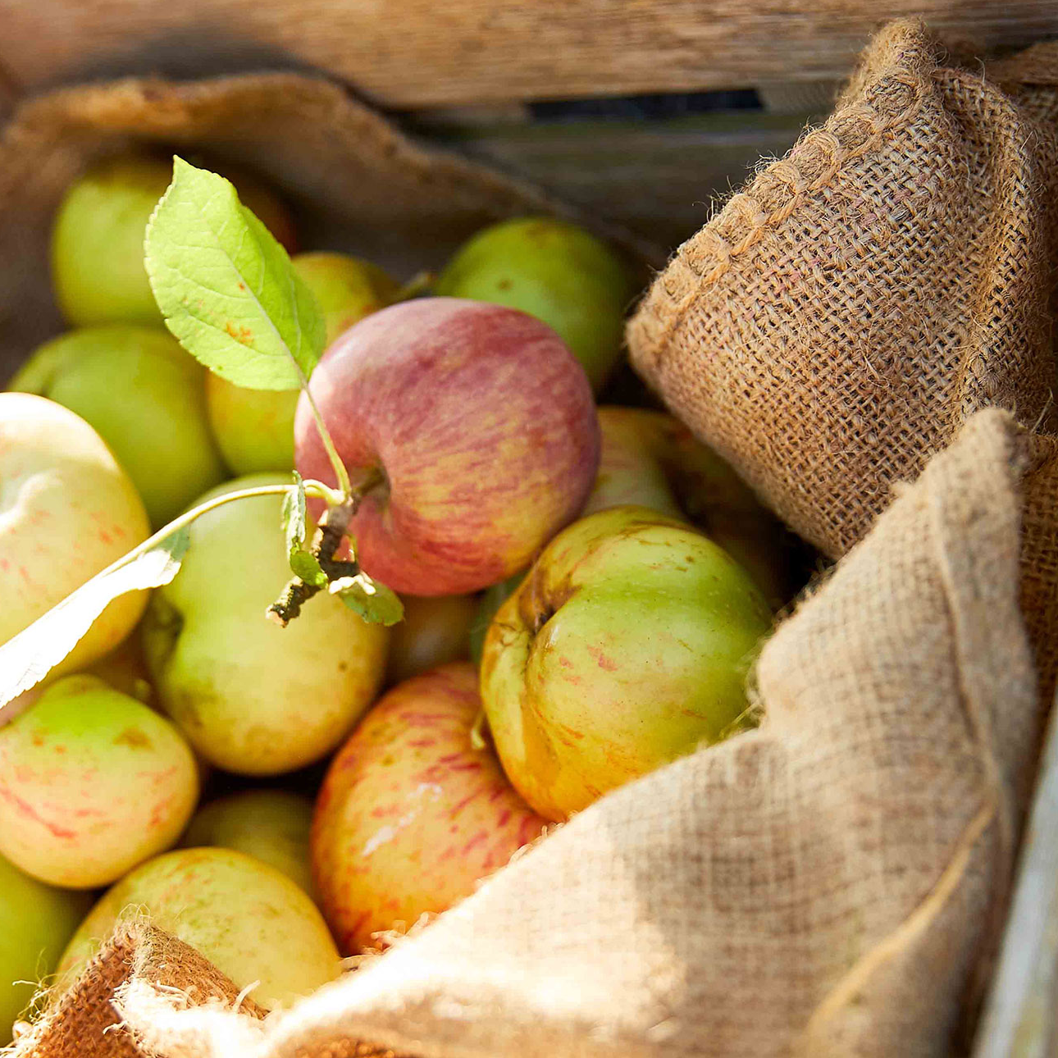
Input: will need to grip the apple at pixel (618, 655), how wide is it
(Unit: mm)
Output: 71 millimeters.
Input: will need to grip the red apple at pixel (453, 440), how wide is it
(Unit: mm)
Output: 72 millimeters.
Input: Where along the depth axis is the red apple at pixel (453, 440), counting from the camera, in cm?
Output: 55.0 centimeters.
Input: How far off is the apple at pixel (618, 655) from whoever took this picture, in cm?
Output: 51.3 centimeters.
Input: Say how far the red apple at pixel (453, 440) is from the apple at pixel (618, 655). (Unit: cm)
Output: 7.4 centimeters.
